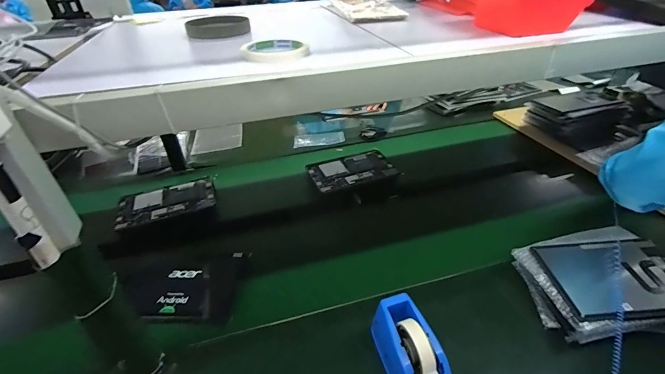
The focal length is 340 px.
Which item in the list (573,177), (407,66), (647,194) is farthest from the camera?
(573,177)

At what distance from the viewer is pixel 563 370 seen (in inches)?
22.24

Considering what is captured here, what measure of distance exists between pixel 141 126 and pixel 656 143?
774mm

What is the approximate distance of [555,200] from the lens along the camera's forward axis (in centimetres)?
95.3

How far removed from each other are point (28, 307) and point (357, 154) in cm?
93.9

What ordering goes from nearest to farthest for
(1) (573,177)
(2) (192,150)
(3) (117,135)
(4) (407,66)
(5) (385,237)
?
(3) (117,135) → (4) (407,66) → (5) (385,237) → (1) (573,177) → (2) (192,150)

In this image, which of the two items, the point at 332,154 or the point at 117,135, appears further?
the point at 332,154

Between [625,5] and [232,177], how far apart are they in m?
1.03

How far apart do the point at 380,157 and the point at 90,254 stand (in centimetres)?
84.6

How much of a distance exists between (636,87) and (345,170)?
4.591ft

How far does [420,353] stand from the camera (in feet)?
1.62

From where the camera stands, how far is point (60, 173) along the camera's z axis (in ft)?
4.01

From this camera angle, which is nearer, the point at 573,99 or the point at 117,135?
the point at 117,135

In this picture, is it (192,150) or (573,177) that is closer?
(573,177)

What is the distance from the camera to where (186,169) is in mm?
1138

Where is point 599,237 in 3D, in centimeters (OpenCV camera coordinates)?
(56.4, 10.7, 71.6)

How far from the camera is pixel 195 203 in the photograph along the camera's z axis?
0.94m

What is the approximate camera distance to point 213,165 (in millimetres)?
1152

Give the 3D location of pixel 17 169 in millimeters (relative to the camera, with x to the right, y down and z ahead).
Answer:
(-317, -17, 342)

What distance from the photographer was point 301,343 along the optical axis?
612 mm

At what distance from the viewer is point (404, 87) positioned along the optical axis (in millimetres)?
447

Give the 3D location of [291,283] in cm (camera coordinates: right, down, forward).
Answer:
(-8.8, 20.8, 73.0)

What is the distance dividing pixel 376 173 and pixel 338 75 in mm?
627
